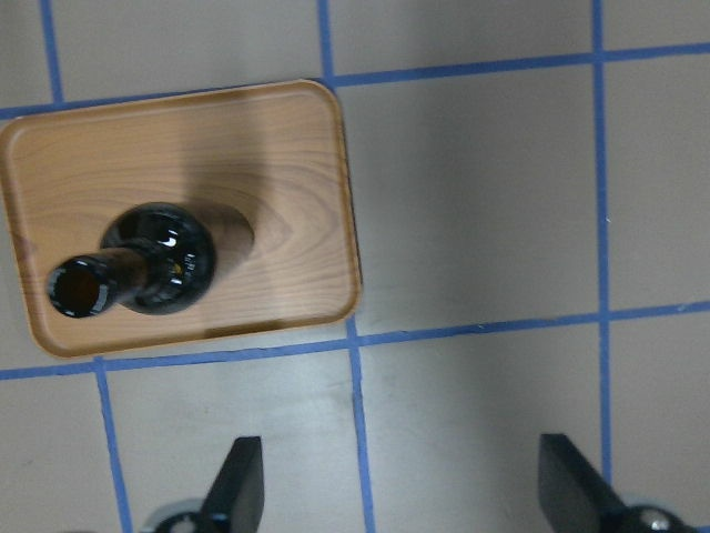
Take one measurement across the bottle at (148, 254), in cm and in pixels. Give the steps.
Actual size ≈ 6.7 cm
Edges: (147, 204), (151, 313)
Apparent size = √((151 - 147)² + (313 - 204)²) = 109 px
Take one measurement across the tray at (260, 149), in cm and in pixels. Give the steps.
Actual size ≈ 31.1 cm
Edges: (13, 241), (349, 196)
Apparent size = √((349 - 13)² + (241 - 196)²) = 339 px
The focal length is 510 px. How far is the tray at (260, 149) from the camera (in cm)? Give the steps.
Depth = focal length · actual size / apparent size = 510 · 31.1 / 339 = 46.8 cm
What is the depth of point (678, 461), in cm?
51.7
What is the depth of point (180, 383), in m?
0.495
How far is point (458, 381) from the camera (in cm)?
50.0
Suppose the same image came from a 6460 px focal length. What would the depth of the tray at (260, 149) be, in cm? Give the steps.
Depth = focal length · actual size / apparent size = 6460 · 31.1 / 339 = 592.6 cm
